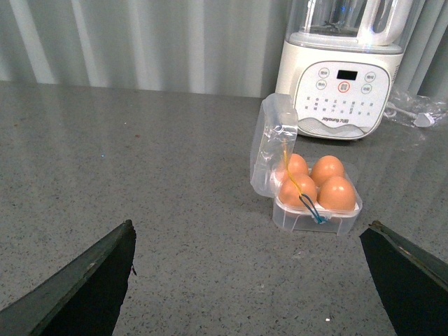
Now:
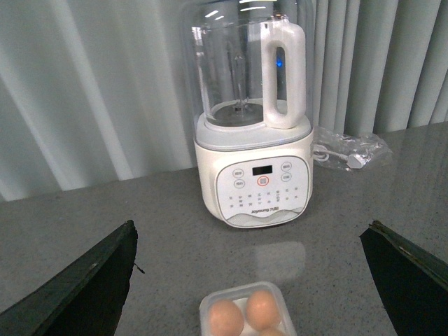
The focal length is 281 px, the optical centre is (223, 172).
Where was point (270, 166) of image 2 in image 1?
[355, 73]
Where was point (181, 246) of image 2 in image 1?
[247, 138]
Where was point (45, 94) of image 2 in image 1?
out of view
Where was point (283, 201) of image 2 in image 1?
[355, 114]
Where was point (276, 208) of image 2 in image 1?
[346, 121]
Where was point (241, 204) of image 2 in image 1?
[315, 107]
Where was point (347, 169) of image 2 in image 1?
[413, 126]
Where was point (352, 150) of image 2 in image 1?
[423, 109]
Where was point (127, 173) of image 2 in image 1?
[200, 87]
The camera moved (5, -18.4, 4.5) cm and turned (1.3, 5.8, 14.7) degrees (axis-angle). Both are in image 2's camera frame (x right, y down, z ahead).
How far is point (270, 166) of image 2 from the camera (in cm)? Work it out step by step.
Match in image 1: (355, 73)
Lens distortion: small
Corrected for the turn = (355, 73) rotated by (-1.3, -5.8, -14.7) degrees = (294, 58)
Parallax in y = 58 - 166 = -108 px
Pixels from centre = 58 - 172 = -114 px
Depth = (focal length * move down - pixels from centre * move ahead) / parallax = (281 * (-18.4) - (-114) * 4.5) / (-108) = (-5170.4 - (-513)) / (-108) = -4657.4 / (-108) = 43.1 cm
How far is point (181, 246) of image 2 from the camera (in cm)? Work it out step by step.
Match in image 1: (247, 138)
Lens distortion: small
Corrected for the turn = (247, 138) rotated by (-1.3, -5.8, -14.7) degrees = (210, 143)
Parallax in y = 143 - 246 = -103 px
Pixels from centre = 143 - 172 = -29 px
Depth = (focal length * move down - pixels from centre * move ahead) / parallax = (281 * (-18.4) - (-29) * 4.5) / (-103) = (-5170.4 - (-130.5)) / (-103) = -5039.9 / (-103) = 48.9 cm
